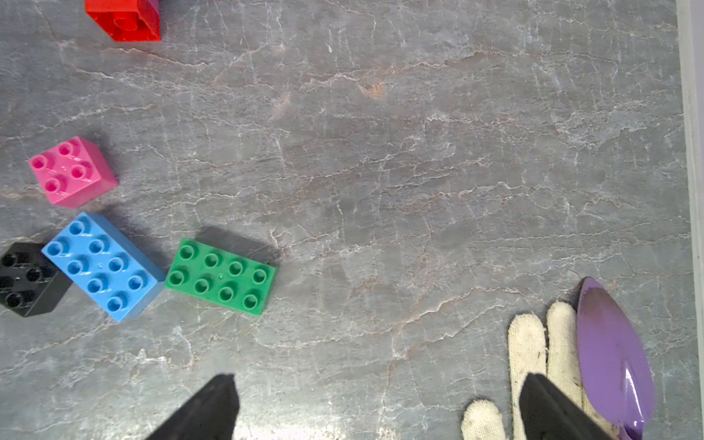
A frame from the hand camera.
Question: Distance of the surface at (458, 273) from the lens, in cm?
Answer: The distance from the camera to the surface at (458, 273) is 25.7 centimeters.

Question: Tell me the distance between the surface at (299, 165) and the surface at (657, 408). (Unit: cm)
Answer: From the surface at (299, 165) to the surface at (657, 408) it is 35.5 centimeters.

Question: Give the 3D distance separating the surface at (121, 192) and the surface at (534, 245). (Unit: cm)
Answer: Measured in 3D, the distance from the surface at (121, 192) to the surface at (534, 245) is 32.0 centimeters.

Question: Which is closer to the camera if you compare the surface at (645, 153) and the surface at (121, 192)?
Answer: Looking at the surface at (645, 153) and the surface at (121, 192), what sits nearer the lens is the surface at (121, 192).

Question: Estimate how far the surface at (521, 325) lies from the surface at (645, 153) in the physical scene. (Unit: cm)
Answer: Going straight from the surface at (645, 153) to the surface at (521, 325) covers 20.0 centimeters.

